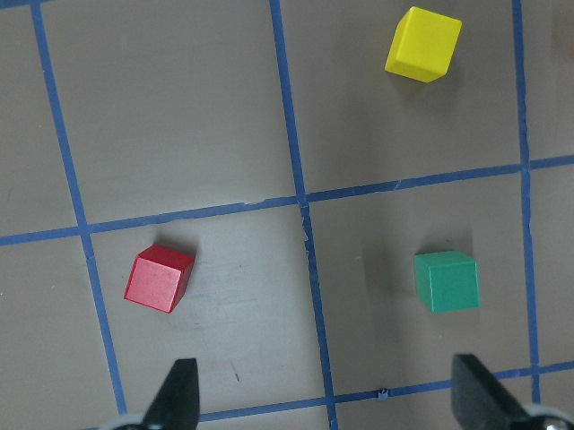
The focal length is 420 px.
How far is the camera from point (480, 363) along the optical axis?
135 mm

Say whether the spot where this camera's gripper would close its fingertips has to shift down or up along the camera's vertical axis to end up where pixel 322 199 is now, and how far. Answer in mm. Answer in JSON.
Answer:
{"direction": "up", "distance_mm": 76}

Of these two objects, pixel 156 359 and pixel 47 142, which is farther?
pixel 156 359

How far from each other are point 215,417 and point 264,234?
0.744 feet

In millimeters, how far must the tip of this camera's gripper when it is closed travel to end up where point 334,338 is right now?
328

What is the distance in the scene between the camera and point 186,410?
0.130 meters

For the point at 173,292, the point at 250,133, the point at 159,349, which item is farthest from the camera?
the point at 159,349

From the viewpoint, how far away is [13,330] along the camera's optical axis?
0.469 m

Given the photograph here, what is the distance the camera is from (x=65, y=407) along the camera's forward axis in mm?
484

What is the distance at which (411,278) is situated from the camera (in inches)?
18.34

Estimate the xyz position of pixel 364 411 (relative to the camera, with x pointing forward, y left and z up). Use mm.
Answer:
(490, -89, -230)

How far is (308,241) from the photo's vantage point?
458 mm

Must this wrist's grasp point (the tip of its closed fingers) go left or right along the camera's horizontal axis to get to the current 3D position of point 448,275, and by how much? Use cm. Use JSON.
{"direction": "right", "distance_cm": 14.6}

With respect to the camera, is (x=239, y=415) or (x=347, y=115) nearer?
(x=347, y=115)

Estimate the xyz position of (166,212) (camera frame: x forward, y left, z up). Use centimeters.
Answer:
(45.2, 13.4, 0.4)

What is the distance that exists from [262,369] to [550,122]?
0.417 meters

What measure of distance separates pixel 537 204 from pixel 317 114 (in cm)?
26.1

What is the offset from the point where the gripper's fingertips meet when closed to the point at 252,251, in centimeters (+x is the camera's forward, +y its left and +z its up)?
(29.9, 5.3, 1.9)

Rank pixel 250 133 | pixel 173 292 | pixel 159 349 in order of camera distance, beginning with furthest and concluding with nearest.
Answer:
pixel 159 349
pixel 250 133
pixel 173 292

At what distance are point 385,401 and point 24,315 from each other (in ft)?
1.392

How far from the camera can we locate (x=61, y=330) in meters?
0.470

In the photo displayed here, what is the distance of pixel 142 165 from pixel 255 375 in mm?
269

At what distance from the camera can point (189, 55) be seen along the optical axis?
42.7 cm

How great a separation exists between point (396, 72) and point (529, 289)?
11.24 inches

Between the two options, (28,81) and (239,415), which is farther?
(239,415)

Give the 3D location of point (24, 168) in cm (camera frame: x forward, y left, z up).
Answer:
(44.2, 28.2, 5.1)

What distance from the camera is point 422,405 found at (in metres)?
0.490
